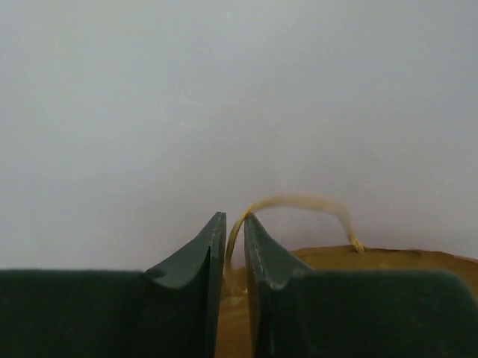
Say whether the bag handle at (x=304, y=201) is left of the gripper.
no
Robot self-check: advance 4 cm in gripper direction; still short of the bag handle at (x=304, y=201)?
yes
